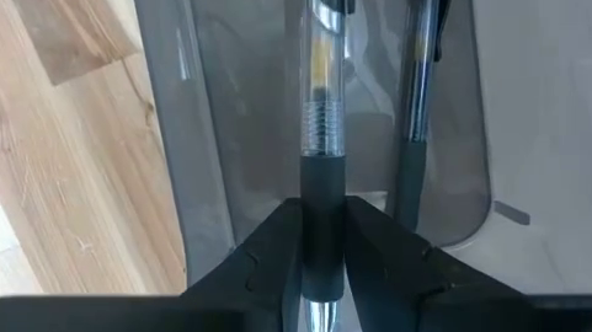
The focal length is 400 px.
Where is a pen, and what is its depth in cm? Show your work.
Pixel: (319, 79)
Opposite edges: (300, 137), (344, 137)
Size in pixels = 344 − 300 = 44 px
True size ≈ 1.1 cm
Distance from the camera = focal length × true size / size in pixels = 400 × 1.1 / 44 = 10.0 cm
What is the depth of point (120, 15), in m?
0.169
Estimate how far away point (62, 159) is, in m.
0.176
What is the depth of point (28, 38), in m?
0.169
